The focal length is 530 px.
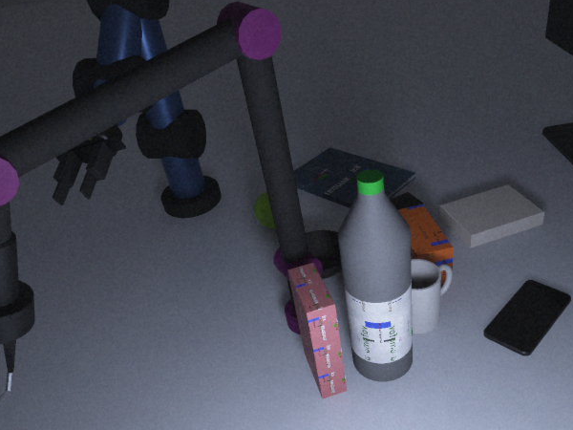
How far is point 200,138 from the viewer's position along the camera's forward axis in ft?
3.72

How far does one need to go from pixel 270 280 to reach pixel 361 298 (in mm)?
325

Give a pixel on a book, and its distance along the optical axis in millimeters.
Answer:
[341,173], 1208 millimeters

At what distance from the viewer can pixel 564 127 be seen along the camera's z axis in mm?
1229

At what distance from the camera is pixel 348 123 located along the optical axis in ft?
4.73

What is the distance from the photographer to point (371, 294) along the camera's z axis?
0.65 meters

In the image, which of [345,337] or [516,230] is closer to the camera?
[345,337]

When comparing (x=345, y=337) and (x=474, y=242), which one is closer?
(x=345, y=337)

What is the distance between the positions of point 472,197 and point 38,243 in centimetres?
92.2

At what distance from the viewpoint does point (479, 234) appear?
93.5 centimetres

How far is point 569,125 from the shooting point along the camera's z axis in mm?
1233

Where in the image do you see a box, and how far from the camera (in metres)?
(318,329), 0.657 metres

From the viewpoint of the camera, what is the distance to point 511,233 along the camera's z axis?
0.96 meters

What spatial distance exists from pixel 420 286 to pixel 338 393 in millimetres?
220

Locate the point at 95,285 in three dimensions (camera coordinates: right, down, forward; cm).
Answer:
(-36.5, 13.5, 102.8)

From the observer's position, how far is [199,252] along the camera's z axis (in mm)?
1063

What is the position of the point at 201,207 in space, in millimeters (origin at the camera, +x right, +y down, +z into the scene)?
(-185, -15, 1165)

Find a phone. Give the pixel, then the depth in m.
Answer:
[527, 317], 0.783 m

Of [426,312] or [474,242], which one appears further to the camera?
[474,242]

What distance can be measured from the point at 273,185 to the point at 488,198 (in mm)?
515
